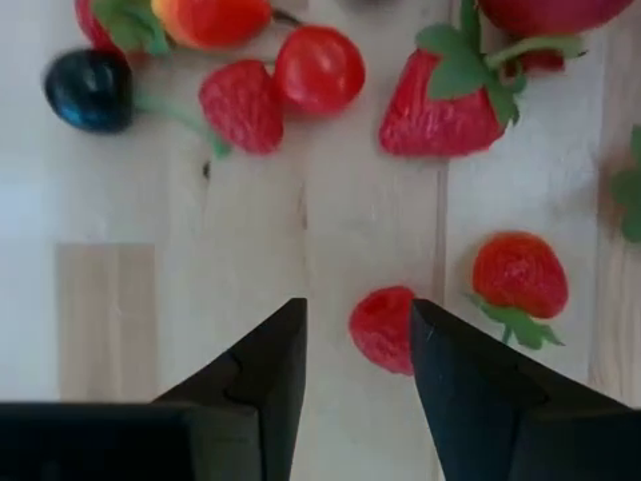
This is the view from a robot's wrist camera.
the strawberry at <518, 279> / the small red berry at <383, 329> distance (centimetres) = 4.2
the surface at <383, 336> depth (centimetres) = 12.7
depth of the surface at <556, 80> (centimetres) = 12.7
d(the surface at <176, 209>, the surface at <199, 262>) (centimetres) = 1.9
